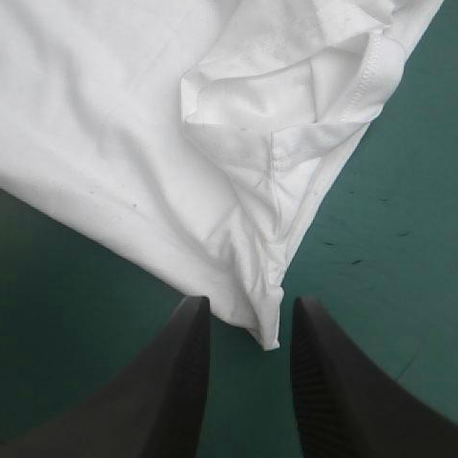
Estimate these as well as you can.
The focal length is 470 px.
The lateral offset of the hemmed sleeve at (x=322, y=134) from the gripper fingertips is 4.3 centimetres right.
Along the tool axis, the hemmed sleeve at (x=322, y=134) sits beyond the tool tip by 16.4 centimetres.
Measured in the wrist cam image, the hemmed sleeve at (x=322, y=134)'s vertical distance from the end effector's aim line is 1.7 centimetres up.
To center the T-shirt at (x=84, y=114) on the tool axis, the gripper moves 10.3 centimetres left and 2.2 centimetres up.
For the fingertips to be even with the T-shirt at (x=84, y=114), the arm must advance 19.6 centimetres.
